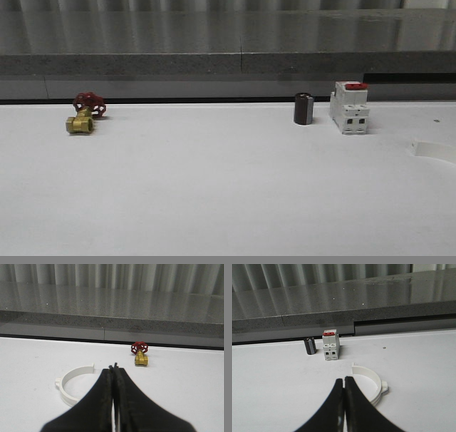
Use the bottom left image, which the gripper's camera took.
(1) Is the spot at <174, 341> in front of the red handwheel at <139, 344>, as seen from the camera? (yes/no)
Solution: No.
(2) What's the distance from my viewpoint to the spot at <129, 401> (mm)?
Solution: 77 millimetres.
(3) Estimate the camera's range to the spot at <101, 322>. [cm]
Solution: 57.2 centimetres.
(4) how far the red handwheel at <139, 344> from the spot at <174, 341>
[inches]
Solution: 6.1 inches.
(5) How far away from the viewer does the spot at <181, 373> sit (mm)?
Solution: 461 millimetres.
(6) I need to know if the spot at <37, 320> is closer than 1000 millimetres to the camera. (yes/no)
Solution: Yes.
